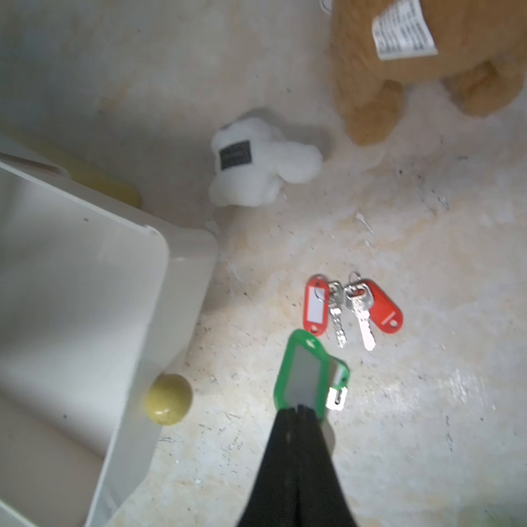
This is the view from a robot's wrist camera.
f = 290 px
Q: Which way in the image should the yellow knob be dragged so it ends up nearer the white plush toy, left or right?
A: right
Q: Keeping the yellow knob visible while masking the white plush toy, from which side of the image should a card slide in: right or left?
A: right
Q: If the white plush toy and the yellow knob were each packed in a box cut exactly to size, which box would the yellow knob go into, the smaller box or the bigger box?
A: the smaller box
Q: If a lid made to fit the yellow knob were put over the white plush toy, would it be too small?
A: yes
